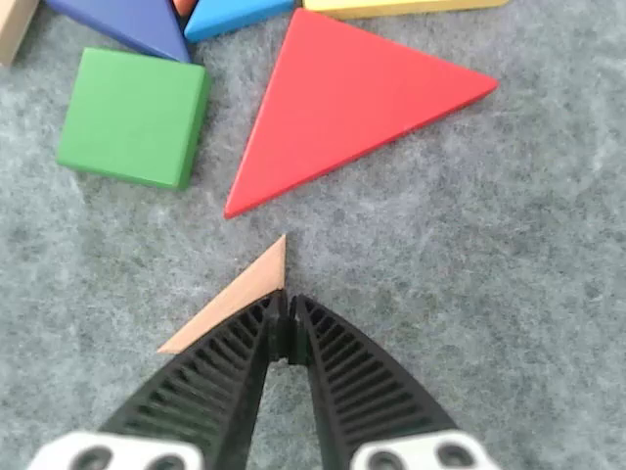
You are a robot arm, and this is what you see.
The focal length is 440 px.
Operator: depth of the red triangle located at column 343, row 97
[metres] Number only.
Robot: 0.133
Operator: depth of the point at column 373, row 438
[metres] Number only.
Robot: 0.079
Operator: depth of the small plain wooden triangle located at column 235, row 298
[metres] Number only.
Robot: 0.128
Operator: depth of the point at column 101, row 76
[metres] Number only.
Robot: 0.124
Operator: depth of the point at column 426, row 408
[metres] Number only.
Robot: 0.085
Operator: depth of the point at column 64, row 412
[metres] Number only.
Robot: 0.126
